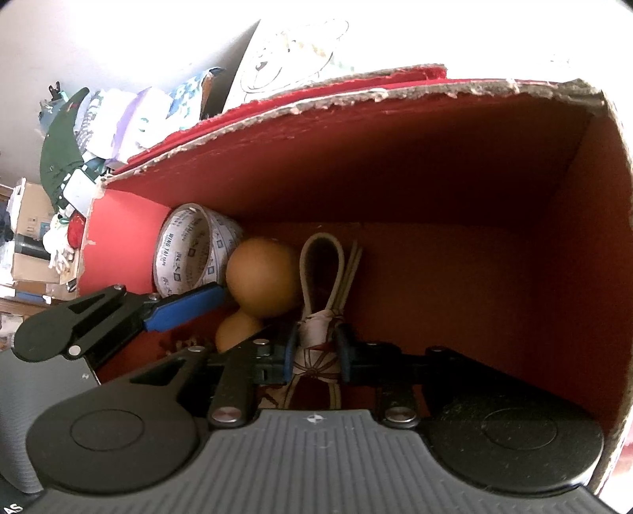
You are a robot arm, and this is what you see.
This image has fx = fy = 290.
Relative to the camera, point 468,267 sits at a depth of 6.0 inches.
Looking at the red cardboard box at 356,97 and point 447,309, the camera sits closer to the red cardboard box at 356,97.
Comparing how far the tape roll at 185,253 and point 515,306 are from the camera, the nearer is point 515,306.
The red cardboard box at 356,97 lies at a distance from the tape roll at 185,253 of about 8.2 inches.
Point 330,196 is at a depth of 6.1 inches.
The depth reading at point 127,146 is 14.4 inches.
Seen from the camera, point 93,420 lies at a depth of 1.7 inches.
